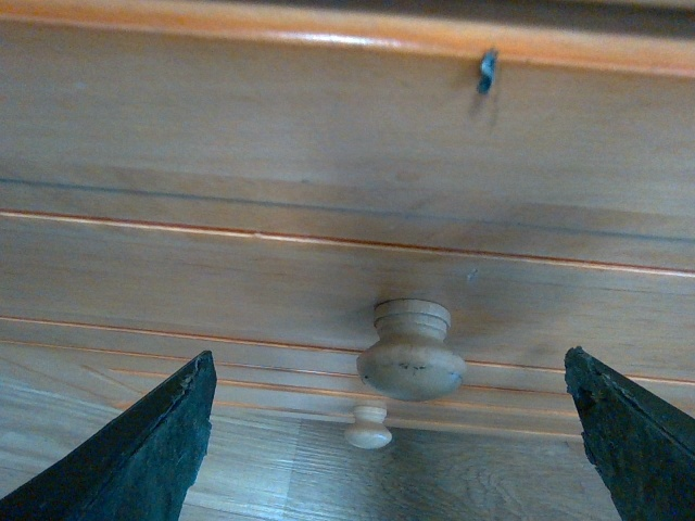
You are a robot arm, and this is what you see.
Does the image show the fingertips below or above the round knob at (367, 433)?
Above.
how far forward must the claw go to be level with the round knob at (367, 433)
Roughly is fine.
Roughly 8cm.
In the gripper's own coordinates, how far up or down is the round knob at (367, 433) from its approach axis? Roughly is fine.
13cm down.
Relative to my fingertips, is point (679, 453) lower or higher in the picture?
Lower.
